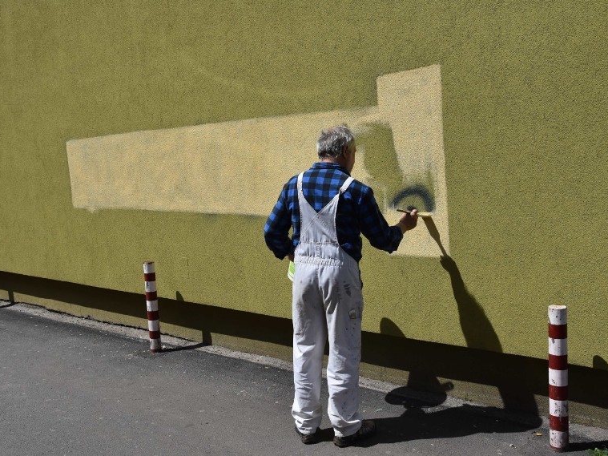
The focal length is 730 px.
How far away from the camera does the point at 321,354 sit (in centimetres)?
462

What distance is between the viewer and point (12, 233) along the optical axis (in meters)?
9.68

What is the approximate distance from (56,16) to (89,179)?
190 centimetres

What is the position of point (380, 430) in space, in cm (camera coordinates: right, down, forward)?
(50, 134, 485)

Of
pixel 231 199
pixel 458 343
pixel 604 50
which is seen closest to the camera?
pixel 604 50

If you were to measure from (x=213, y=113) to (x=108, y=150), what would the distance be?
183 cm

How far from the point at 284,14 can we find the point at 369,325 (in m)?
2.58

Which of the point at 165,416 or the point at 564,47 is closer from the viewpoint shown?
the point at 564,47

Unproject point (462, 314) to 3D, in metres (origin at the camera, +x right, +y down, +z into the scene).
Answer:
(1.10, 0.60, 5.08)

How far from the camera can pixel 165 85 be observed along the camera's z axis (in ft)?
23.4

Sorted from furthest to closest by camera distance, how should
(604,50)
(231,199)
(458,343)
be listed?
(231,199), (458,343), (604,50)

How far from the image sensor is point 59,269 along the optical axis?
897 cm

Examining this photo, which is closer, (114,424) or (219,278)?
(114,424)

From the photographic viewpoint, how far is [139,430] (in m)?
5.09

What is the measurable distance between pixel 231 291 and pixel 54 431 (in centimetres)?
215

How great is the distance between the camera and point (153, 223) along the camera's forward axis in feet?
24.9

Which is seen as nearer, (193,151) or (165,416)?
(165,416)

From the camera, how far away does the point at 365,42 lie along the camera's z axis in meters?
5.35

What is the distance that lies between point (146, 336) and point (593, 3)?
554 cm

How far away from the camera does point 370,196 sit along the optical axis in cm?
440

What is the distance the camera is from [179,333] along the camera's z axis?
305 inches

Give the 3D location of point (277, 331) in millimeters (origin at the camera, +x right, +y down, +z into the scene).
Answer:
(-239, 933, 6623)

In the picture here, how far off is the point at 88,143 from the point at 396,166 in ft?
13.9
